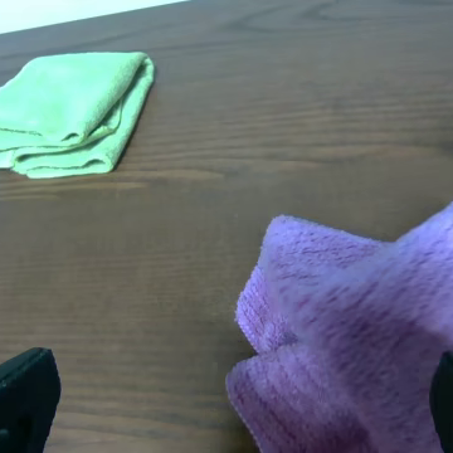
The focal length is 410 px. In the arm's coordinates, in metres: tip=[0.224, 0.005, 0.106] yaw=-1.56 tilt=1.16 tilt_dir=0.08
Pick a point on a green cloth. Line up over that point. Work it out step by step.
Green cloth: at (59, 115)
Going straight down, the gripper lands at: (263, 433)
Error right in the picture ≈ -0.175 m
Error up in the picture ≈ 0.267 m
Picture right, in the arm's axes = (cos(yaw), sin(yaw)) = (cos(-1.56), sin(-1.56)) = (0.011, -1.000)
Picture up, in the arm's axes = (-sin(yaw), cos(yaw)) = (1.000, 0.011)
Move = error right * picture right + error up * picture up = -0.175 * (0.011, -1.000) + 0.267 * (1.000, 0.011) = (0.265, 0.178) m
Goal = tip + move = (0.224, 0.005) + (0.265, 0.178) = (0.489, 0.183) m
Distance to move = sqrt(0.265^2 + 0.178^2) = 0.319 m
Lined up to begin with (within 0.02 m)? 0.319 >= 0.02, so no
